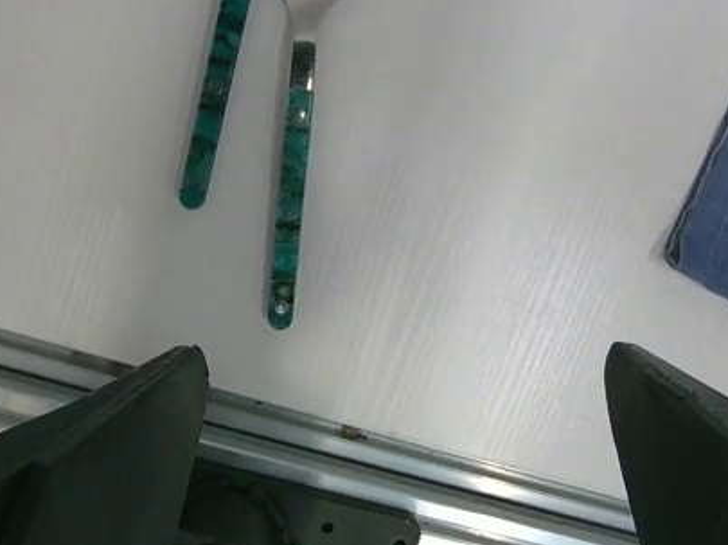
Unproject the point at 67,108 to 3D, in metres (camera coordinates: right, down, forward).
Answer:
(-0.136, -0.075, 0.327)

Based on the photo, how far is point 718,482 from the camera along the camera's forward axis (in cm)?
9.2

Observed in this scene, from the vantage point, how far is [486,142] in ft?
1.140

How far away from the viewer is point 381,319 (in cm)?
35.9

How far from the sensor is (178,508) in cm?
13.3

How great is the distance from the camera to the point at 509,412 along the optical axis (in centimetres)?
37.5

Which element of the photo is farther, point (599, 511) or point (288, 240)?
point (599, 511)

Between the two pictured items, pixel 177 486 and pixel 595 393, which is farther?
pixel 595 393

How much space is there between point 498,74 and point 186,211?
6.53 inches

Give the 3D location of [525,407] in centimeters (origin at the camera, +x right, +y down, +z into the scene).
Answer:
(8.7, 7.3, 37.5)

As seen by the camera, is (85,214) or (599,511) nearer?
(85,214)

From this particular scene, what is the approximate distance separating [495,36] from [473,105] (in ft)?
0.112

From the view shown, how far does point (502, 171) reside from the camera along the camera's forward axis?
1.151ft

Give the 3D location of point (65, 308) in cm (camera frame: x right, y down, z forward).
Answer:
(-14.3, 1.7, 34.3)

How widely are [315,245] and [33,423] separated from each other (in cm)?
25.0

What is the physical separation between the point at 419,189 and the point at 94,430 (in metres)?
0.265

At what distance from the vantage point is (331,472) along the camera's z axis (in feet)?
1.217

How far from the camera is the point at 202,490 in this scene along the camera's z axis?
0.347 m

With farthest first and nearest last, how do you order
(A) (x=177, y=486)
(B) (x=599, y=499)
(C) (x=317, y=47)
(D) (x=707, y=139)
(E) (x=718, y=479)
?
(B) (x=599, y=499)
(D) (x=707, y=139)
(C) (x=317, y=47)
(A) (x=177, y=486)
(E) (x=718, y=479)

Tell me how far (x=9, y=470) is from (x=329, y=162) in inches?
10.65

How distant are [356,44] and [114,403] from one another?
26.1 centimetres

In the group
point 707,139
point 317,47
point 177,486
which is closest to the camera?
point 177,486

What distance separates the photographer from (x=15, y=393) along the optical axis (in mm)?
349
